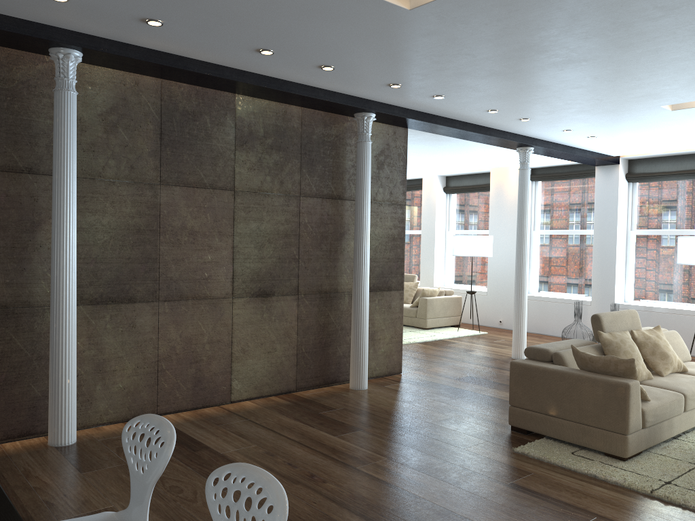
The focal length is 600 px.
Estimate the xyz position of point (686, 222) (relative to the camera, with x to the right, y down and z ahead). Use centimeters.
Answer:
(517, -57, 918)

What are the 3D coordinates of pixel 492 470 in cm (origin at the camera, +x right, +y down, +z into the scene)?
(99, 144, 413)

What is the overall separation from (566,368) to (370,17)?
300cm

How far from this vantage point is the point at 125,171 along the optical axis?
4959mm

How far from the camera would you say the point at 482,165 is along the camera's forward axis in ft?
35.8

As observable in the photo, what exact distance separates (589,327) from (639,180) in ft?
8.22

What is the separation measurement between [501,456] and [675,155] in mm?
6854

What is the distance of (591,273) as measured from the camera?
33.8 ft

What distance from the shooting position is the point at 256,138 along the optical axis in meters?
5.75

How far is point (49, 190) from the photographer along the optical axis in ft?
15.1

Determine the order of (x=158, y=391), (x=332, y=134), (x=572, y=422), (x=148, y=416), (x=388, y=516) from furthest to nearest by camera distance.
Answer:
1. (x=332, y=134)
2. (x=158, y=391)
3. (x=572, y=422)
4. (x=388, y=516)
5. (x=148, y=416)

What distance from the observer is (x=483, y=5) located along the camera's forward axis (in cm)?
366

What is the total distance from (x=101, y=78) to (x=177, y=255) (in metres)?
1.56

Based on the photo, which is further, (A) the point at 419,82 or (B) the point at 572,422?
(A) the point at 419,82

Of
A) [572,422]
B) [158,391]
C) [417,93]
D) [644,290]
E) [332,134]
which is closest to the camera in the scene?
[572,422]

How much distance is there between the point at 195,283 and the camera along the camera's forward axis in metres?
5.40

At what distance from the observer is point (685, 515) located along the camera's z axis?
3496 millimetres

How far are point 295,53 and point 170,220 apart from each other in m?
1.78

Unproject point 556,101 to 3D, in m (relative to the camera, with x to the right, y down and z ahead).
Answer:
(2.09, -1.59, 6.00)

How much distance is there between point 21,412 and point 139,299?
121 centimetres

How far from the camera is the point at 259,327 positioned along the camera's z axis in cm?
585

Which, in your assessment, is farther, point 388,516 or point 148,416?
point 388,516

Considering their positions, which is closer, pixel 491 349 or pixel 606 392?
pixel 606 392
